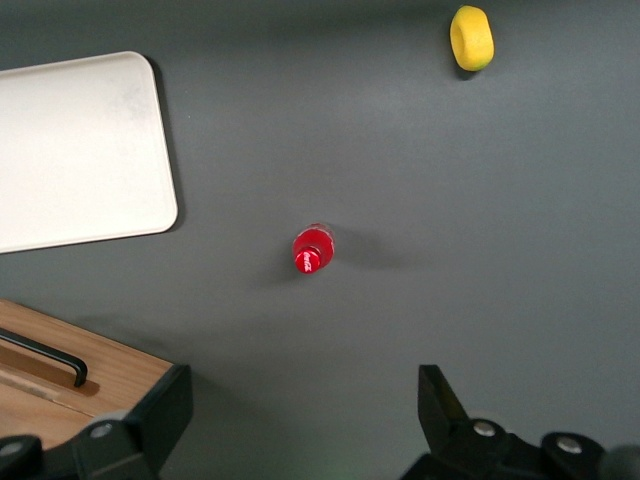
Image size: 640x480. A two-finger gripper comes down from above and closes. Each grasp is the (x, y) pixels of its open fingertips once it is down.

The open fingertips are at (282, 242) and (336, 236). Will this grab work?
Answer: No

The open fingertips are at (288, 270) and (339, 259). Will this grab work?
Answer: Yes

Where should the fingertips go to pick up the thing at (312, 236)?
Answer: [[287, 245], [338, 260]]

